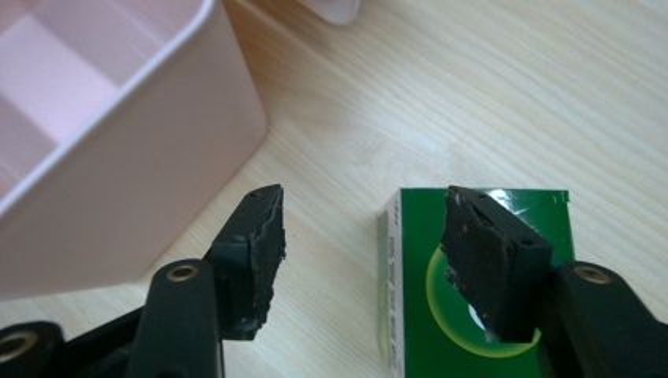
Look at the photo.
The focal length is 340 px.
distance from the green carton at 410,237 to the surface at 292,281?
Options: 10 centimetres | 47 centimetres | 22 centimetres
10 centimetres
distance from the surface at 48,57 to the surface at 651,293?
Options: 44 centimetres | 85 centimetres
44 centimetres
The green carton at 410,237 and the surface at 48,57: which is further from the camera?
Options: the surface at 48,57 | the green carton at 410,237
the surface at 48,57
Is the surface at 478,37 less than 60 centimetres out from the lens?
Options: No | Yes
Yes
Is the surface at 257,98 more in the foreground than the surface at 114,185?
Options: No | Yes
No
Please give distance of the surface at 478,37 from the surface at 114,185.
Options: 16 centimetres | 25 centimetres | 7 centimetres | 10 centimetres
25 centimetres
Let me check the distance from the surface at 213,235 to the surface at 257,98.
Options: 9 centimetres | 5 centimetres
9 centimetres
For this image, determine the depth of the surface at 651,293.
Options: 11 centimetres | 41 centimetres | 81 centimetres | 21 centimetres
21 centimetres
